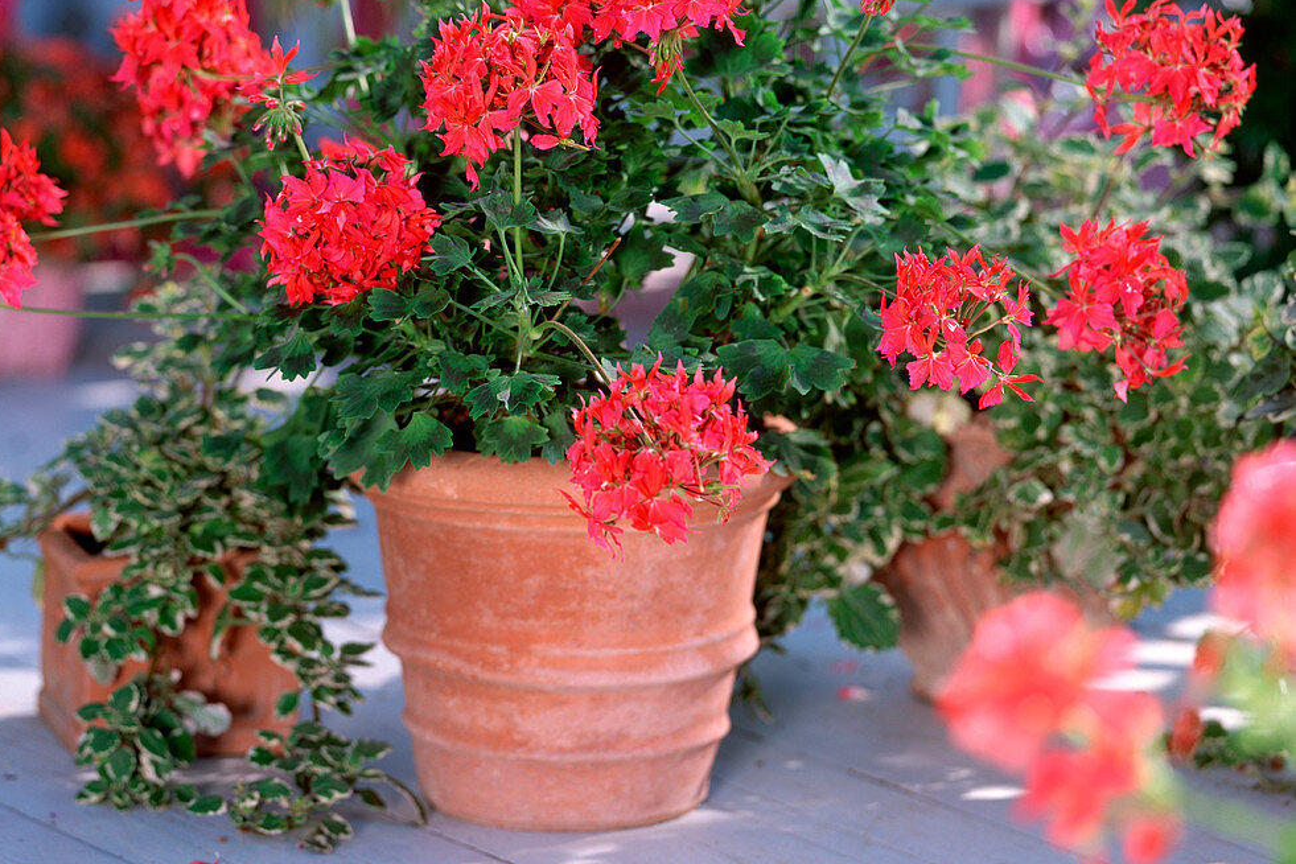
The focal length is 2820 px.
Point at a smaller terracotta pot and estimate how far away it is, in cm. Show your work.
Position in the image: (953, 574)
Endpoints: (928, 699), (982, 423)
Size in pixels = √((982 − 928)² + (699 − 423)²) = 281 px
True size ≈ 24.2 cm
Depth = focal length × true size ÷ size in pixels = 2820 × 24.2 ÷ 281 = 242.9 cm
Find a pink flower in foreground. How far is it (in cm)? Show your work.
Position in the image: (659, 452)
Endpoints: (570, 501), (743, 408)
Size in pixels = √((743 − 570)² + (501 − 408)²) = 196 px
True size ≈ 12.8 cm
Depth = focal length × true size ÷ size in pixels = 2820 × 12.8 ÷ 196 = 184.2 cm
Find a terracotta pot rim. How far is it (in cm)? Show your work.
Position in the image: (527, 489)
Endpoints: (353, 481), (776, 493)
Size in pixels = √((776 − 353)² + (493 − 481)²) = 423 px
True size ≈ 31.3 cm
Depth = focal length × true size ÷ size in pixels = 2820 × 31.3 ÷ 423 = 208.7 cm
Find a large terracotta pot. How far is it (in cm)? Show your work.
Position in the image: (559, 648)
Endpoints: (370, 493), (714, 752)
Size in pixels = √((714 − 370)² + (752 − 493)²) = 431 px
True size ≈ 32.6 cm
Depth = focal length × true size ÷ size in pixels = 2820 × 32.6 ÷ 431 = 213.3 cm
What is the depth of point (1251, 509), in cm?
130.9
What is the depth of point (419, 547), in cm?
215.4
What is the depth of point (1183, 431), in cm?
231.4
